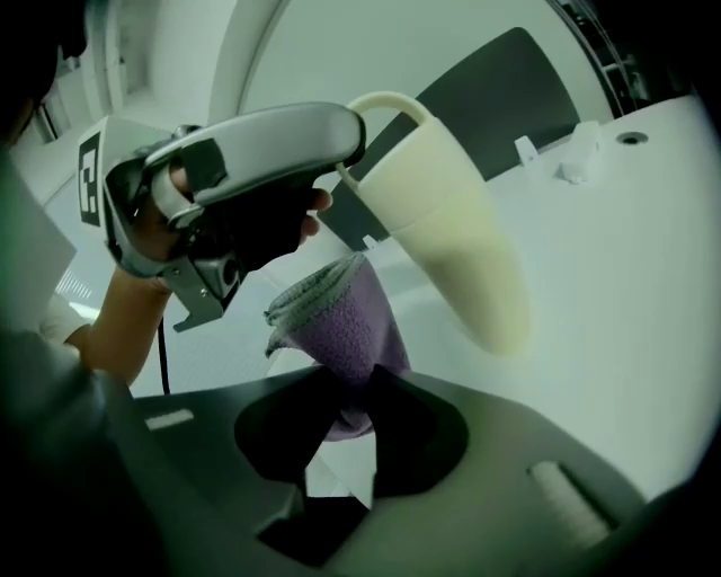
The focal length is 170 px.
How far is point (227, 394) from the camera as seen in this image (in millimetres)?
55

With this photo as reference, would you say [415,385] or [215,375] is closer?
[415,385]

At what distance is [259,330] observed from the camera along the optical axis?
0.749m

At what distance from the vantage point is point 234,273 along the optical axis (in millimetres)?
116

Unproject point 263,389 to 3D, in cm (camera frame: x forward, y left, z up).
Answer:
(6.0, 3.9, -4.4)

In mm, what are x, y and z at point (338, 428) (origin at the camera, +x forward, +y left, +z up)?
(100, 13, -102)

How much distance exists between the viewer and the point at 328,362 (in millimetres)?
90

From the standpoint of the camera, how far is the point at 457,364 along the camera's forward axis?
0.186 metres

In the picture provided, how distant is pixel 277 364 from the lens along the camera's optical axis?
2.226 feet

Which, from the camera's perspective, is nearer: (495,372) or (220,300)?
(220,300)

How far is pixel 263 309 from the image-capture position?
0.776 metres

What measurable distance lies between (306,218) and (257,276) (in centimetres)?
80.3

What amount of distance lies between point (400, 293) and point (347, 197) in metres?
0.376

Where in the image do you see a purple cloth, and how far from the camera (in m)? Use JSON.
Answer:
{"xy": [337, 316], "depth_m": 0.086}

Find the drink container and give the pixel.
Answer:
(450, 237)

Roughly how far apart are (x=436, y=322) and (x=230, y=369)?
867mm

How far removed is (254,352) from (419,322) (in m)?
0.780

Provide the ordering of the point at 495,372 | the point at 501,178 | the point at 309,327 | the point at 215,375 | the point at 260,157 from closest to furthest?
the point at 260,157 < the point at 309,327 < the point at 495,372 < the point at 501,178 < the point at 215,375

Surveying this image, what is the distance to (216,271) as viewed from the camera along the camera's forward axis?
3.59 inches
